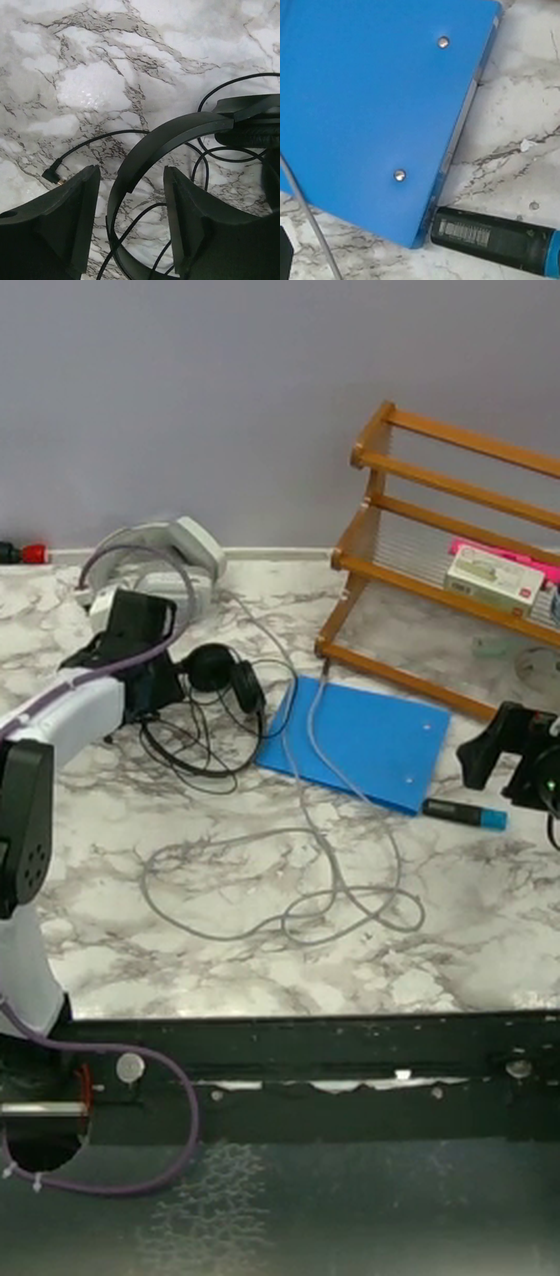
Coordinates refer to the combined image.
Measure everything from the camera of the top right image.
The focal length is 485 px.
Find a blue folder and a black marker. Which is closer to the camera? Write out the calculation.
Blue folder: at (359, 95), depth ≈ 32.7 cm
Black marker: at (498, 236), depth ≈ 28.0 cm
Depths: 28.0 < 32.7
Closer to the camera: black marker
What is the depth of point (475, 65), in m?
0.29
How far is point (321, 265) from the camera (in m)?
0.34
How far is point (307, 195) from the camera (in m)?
0.34
